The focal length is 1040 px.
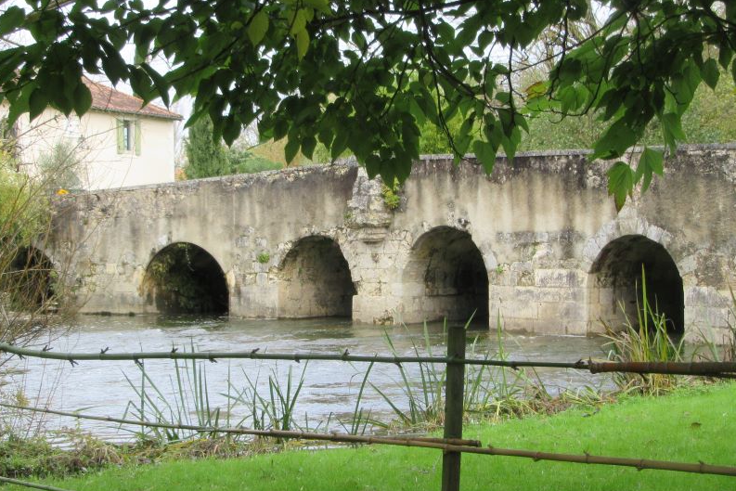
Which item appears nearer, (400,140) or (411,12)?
(411,12)

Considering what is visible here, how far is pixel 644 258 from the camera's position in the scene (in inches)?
673

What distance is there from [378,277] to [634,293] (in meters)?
4.27

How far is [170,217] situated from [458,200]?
6554 millimetres

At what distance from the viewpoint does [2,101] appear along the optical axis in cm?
312

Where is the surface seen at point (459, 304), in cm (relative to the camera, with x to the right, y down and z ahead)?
(176, 114, 1994)

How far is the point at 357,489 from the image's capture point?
210 inches

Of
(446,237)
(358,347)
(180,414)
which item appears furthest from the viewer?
(446,237)

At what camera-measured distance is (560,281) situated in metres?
16.0

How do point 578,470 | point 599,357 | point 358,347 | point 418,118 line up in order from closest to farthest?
point 418,118 → point 578,470 → point 599,357 → point 358,347

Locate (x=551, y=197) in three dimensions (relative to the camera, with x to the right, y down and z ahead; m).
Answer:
(2.78, -0.73, 15.84)

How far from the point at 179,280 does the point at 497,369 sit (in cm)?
1381

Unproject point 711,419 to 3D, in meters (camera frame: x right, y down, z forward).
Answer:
(2.32, 1.18, 7.07)

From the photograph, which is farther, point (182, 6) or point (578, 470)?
point (578, 470)

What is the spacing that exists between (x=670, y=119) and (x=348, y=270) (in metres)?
17.7

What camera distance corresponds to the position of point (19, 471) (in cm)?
626

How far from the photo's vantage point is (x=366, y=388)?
10652 mm

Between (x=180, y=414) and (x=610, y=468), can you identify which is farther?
(x=180, y=414)

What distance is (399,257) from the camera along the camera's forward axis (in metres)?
17.8

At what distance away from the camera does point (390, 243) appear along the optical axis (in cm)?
1781

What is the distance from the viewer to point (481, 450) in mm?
3127

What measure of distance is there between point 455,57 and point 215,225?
52.5ft

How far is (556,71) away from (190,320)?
16.7 meters
